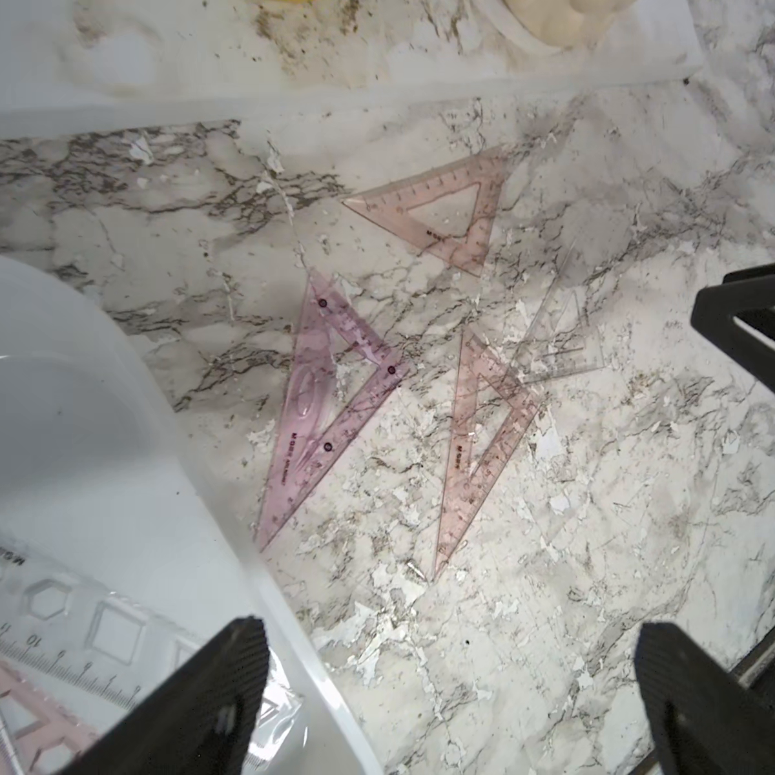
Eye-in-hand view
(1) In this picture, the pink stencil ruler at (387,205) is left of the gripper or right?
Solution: Left.
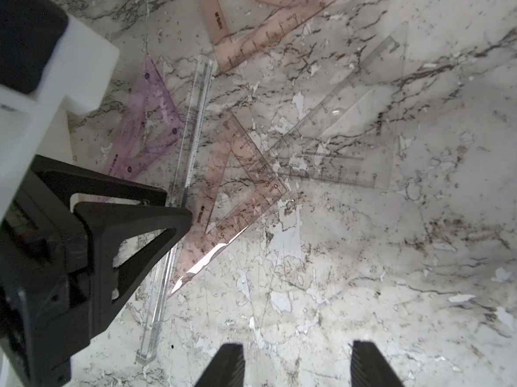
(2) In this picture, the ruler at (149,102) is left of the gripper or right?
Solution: Left.
